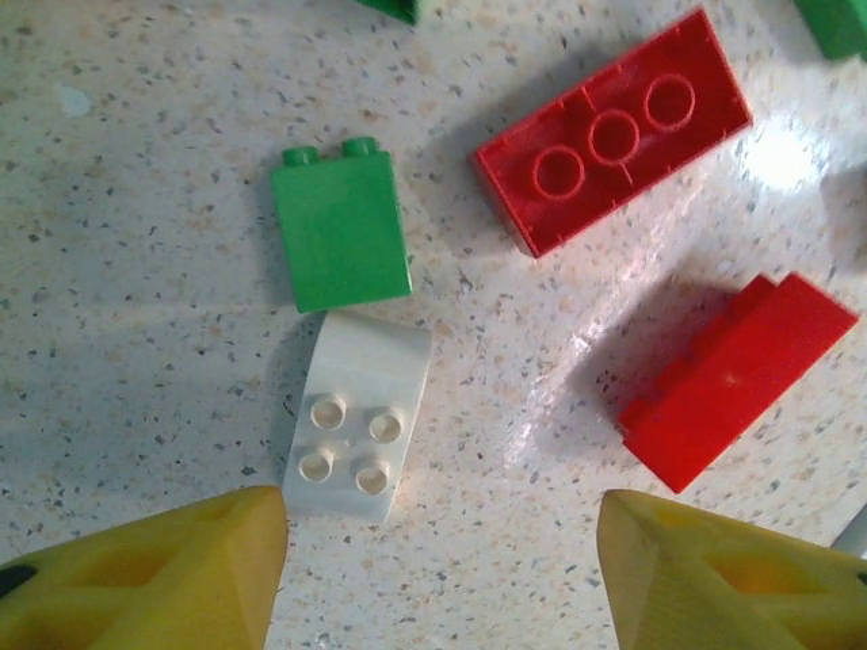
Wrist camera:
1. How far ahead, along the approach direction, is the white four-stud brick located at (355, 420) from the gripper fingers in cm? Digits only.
5.0
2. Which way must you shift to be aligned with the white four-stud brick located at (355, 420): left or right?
left
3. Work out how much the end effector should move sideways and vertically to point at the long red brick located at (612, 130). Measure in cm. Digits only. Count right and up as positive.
4.3, 5.6
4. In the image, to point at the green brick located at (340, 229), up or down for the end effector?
up
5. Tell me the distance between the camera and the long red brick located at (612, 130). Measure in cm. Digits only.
13.2
